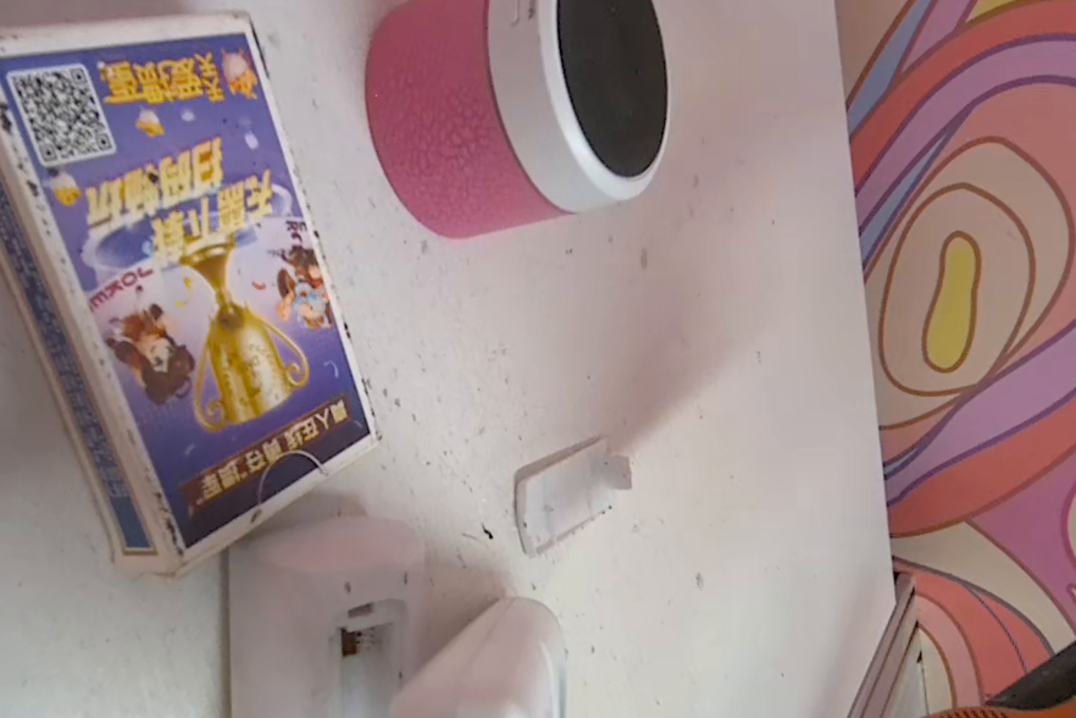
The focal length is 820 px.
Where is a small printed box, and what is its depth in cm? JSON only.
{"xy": [109, 131], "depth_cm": 14.3}
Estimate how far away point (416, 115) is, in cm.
20.5
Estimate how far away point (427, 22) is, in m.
0.202
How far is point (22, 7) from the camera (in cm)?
15.0
